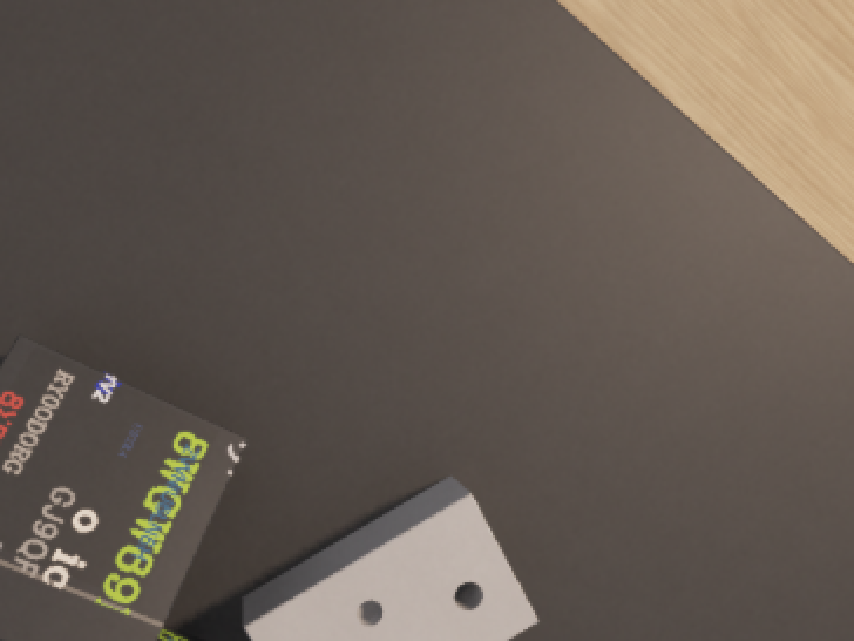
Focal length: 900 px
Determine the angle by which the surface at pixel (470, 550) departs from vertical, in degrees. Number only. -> 90
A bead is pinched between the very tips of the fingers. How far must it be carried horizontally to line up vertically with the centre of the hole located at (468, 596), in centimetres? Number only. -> 6.9
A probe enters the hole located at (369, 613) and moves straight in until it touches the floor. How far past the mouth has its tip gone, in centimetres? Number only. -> 0.7
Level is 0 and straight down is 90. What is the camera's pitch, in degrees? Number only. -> 77
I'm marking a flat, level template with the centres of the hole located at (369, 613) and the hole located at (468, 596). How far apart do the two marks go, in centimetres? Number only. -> 3.4
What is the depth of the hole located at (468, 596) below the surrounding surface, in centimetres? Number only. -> 1.7
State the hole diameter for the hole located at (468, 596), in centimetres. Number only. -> 1.0
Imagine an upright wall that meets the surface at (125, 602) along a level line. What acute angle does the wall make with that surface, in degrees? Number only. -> 64
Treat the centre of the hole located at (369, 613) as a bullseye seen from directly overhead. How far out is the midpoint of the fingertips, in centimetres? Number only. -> 4.3
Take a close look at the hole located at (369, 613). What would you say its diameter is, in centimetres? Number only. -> 0.9
